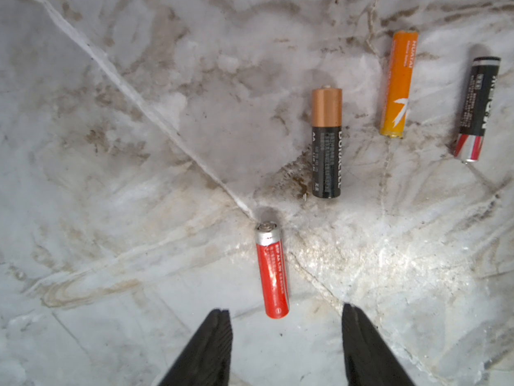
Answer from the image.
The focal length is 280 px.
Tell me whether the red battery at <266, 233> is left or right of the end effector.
left

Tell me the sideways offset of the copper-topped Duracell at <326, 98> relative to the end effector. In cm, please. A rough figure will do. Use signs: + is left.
-2

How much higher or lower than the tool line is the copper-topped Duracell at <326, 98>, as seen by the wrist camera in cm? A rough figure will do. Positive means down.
-6

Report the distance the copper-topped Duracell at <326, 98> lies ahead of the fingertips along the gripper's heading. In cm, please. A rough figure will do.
6

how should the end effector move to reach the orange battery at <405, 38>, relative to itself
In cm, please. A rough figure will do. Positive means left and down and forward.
-5, -8, 7

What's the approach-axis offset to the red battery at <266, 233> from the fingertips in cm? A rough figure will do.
5

